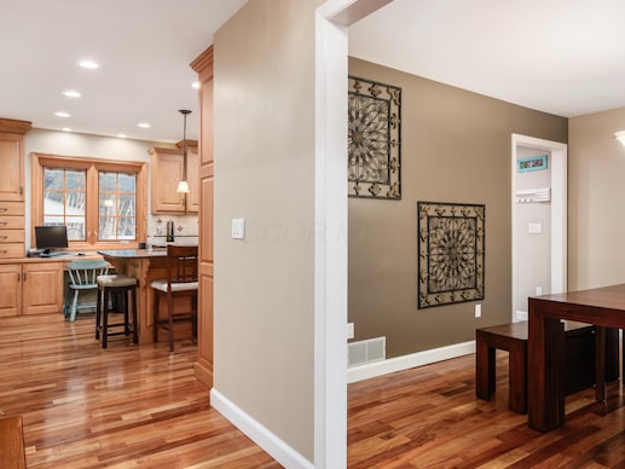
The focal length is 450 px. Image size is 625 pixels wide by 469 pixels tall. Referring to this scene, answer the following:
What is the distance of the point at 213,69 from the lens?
3.24 meters

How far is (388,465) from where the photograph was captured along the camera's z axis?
2.25m

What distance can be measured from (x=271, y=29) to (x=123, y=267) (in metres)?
3.73

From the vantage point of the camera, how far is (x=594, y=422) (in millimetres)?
2748

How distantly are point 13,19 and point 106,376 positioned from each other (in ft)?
8.61

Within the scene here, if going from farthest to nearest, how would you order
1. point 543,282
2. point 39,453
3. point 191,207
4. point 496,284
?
point 191,207 → point 543,282 → point 496,284 → point 39,453

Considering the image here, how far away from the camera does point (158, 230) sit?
720cm

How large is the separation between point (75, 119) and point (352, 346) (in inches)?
180

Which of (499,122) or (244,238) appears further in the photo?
(499,122)

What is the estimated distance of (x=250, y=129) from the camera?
104 inches

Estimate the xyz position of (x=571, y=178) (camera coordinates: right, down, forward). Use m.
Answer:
(3.05, -0.66, 5.30)

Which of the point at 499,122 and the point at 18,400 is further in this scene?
the point at 499,122

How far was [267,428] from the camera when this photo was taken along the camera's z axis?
243cm

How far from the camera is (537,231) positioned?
220 inches

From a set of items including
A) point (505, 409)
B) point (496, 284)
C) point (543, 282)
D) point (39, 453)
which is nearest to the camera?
point (39, 453)

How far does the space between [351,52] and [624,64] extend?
223 cm

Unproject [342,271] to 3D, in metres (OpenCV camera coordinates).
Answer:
(0.14, 0.17, 2.04)

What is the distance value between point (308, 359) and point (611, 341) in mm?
2558

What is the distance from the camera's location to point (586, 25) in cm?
293

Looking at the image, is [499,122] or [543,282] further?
[543,282]

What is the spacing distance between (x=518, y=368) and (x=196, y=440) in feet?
6.54

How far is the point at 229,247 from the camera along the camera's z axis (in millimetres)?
2882

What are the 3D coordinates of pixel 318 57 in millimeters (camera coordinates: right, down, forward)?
(27, -786, 2004)
